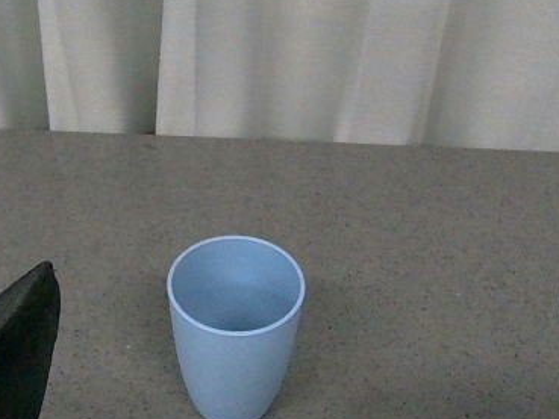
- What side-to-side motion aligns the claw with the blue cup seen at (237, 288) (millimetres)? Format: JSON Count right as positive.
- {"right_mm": -16}
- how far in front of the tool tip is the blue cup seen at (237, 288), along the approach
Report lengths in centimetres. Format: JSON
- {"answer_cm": 22.1}
